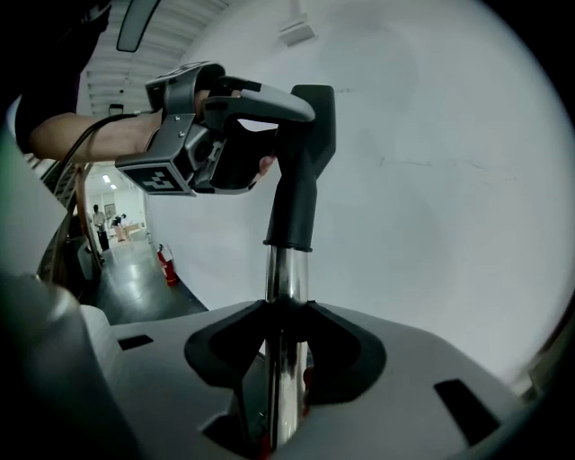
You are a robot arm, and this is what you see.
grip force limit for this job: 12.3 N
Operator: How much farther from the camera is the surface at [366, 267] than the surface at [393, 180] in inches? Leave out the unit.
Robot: 2.2
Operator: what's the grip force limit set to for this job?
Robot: the grip force limit is 12.3 N.
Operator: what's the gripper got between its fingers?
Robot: it's got a shiny metal tube with a black top part.
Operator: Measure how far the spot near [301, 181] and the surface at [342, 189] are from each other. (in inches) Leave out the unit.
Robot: 6.5
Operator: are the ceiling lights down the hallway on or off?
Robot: they're on
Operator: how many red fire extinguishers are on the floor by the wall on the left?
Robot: there's one red fire extinguisher there.
